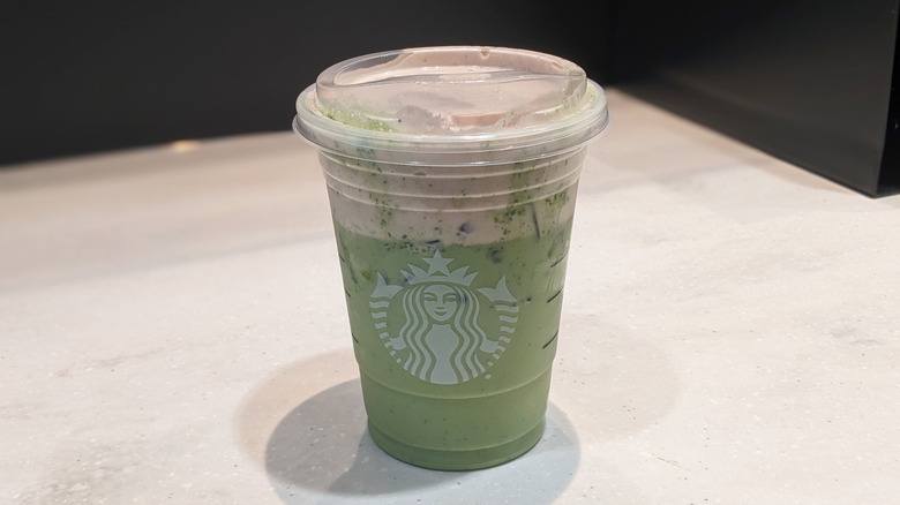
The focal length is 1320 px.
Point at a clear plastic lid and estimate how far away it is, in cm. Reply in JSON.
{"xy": [451, 104], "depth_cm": 43.2}
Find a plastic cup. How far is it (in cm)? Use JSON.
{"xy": [454, 236], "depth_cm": 42.5}
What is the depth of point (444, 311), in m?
0.437
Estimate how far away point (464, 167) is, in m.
0.415
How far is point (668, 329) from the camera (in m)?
0.574
